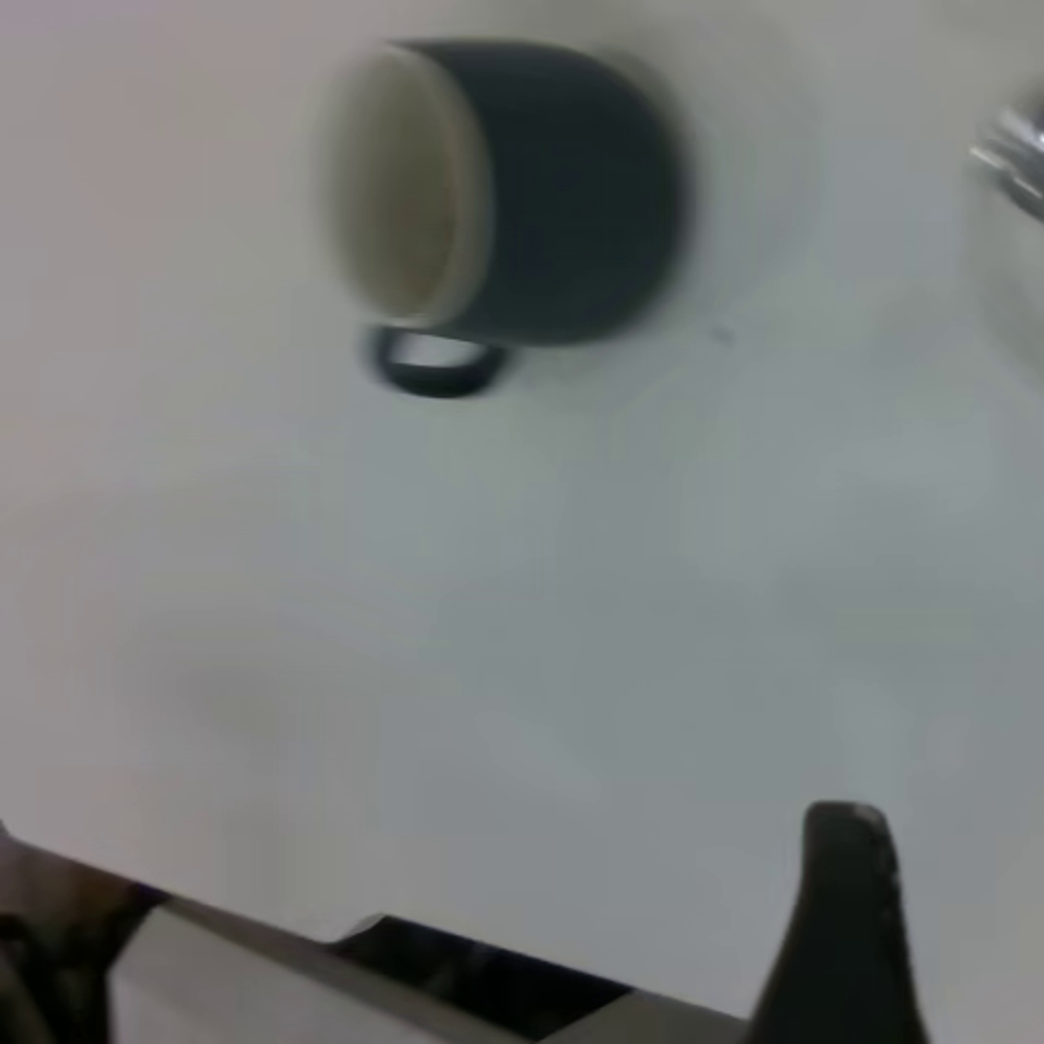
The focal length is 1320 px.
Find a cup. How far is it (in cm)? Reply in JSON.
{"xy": [505, 175], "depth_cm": 36.0}
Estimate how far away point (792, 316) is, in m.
0.408
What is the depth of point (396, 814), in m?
0.601
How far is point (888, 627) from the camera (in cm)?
40.9
